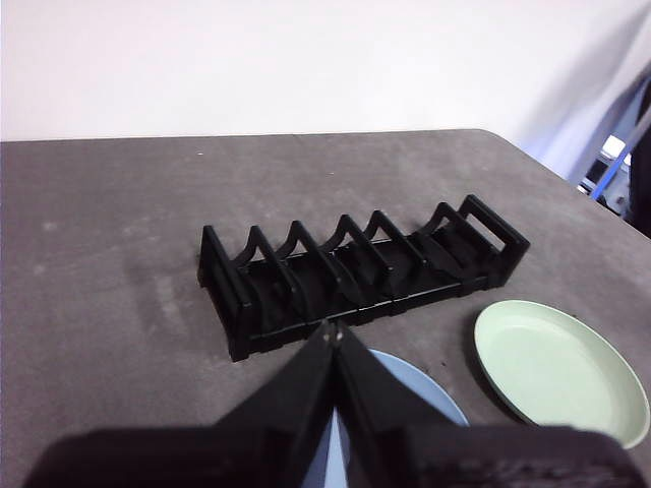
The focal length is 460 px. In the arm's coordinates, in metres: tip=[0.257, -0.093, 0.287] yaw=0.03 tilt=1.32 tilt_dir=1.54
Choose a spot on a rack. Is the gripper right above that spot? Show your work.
Rack: pixel (356, 268)
Where the gripper would land: below the image
Gap right in the image ≈ 0.081 m
Gap up in the image ≈ 0.341 m
Image right, in the arm's axes = (cos(yaw), sin(yaw)) = (cos(0.03), sin(0.03)) = (1.000, 0.030)
Image up, in the arm's axes = (-sin(yaw), cos(yaw)) = (-0.030, 1.000)
Move = gap right × image right + gap up × image up = 0.081 × (1.000, 0.030) + 0.341 × (-0.030, 1.000) = (0.071, 0.343) m
Goal = tip + move = (0.257, -0.093) + (0.071, 0.343) = (0.328, 0.250) m
Length of the move = √(0.071² + 0.343²) = 0.350 m
Lined up (within 0.02 m)? 0.350 ≥ 0.02, so no
